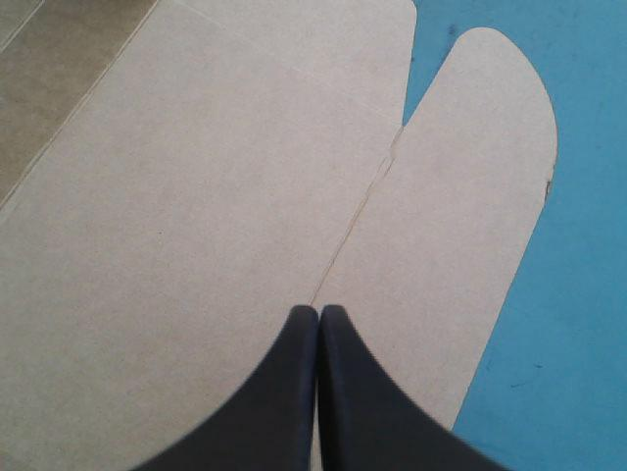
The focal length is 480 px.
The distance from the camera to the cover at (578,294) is 29.0 cm.
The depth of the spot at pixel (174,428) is 26.5 cm.
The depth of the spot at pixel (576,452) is 26.4 cm.
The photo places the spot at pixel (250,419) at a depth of 7.2 cm.
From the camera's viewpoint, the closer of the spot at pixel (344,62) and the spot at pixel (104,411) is the spot at pixel (104,411).
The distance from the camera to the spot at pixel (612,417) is 26.9 cm.
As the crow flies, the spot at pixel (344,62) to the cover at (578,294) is 21.0 cm.
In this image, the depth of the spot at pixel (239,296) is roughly 28.7 cm.
